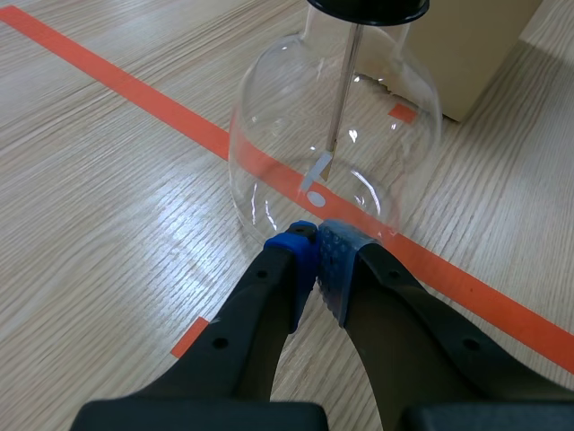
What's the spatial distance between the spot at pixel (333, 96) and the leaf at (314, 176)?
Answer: about 9.1 cm
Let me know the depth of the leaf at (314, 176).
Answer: about 21.1 cm
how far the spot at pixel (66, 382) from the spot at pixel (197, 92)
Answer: about 19.4 cm
